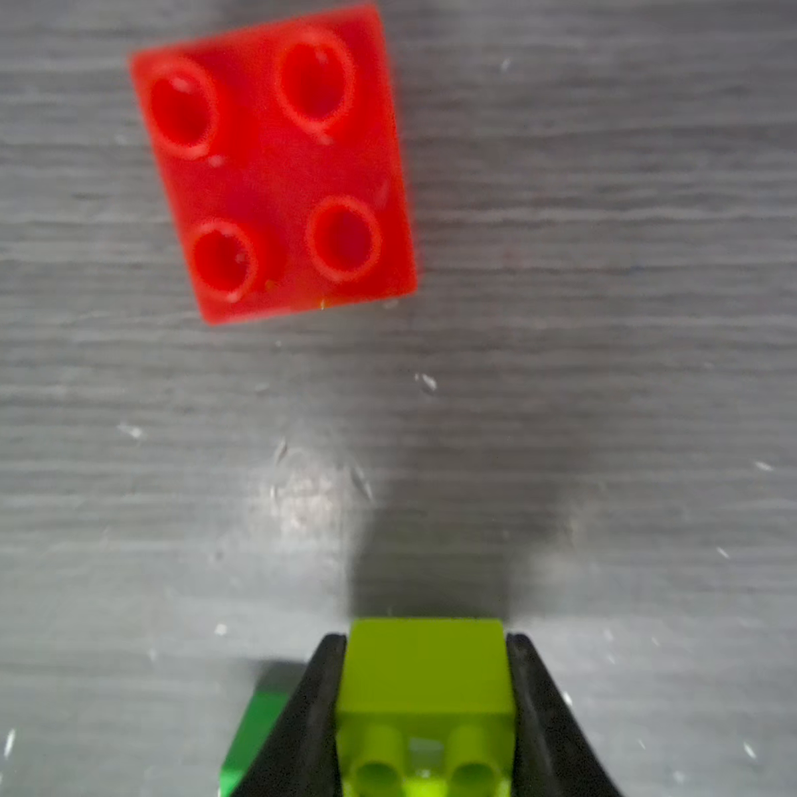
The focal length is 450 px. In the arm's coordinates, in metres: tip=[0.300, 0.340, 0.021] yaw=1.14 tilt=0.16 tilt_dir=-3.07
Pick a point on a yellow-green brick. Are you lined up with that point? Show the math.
Yellow-green brick: at (426, 677)
Going straight down, the gripper lands at: (441, 657)
Error right in the picture: about -0.001 m
Error up in the picture: about 0.009 m (measured in the arm's xy plane; from this camera angle, the point appears below the landing spot)
Picture right, in the arm's axes = (cos(yaw), sin(yaw)) = (cos(1.14), sin(1.14)) = (0.418, 0.909)
Picture up, in the arm's axes = (-sin(yaw), cos(yaw)) = (-0.909, 0.418)
Move = error right * picture right + error up * picture up = -0.001 * (0.418, 0.909) + 0.009 * (-0.909, 0.418) = (-0.009, 0.003) m
New position = tip + move = (0.300, 0.340) + (-0.009, 0.003) = (0.291, 0.343) m
Distance to move = sqrt((-0.009)^2 + 0.003^2) = 0.009 m
Lined up (within 0.02 m)? 0.009 < 0.02, so yes
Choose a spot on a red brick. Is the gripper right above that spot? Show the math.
Red brick: at (275, 161)
Going straight down, the gripper lands at: (441, 657)
Error right in the picture: about -0.020 m
Error up in the picture: about 0.087 m
Picture right, in the arm's axes = (cos(yaw), sin(yaw)) = (cos(1.14), sin(1.14)) = (0.418, 0.909)
Picture up, in the arm's axes = (-sin(yaw), cos(yaw)) = (-0.909, 0.418)
Move = error right * picture right + error up * picture up = -0.020 * (0.418, 0.909) + 0.087 * (-0.909, 0.418) = (-0.087, 0.018) m
New position = tip + move = (0.300, 0.340) + (-0.087, 0.018) = (0.213, 0.358) m
Distance to move = sqrt((-0.087)^2 + 0.018^2) = 0.089 m
Lined up (within 0.02 m)? 0.089 >= 0.02, so no
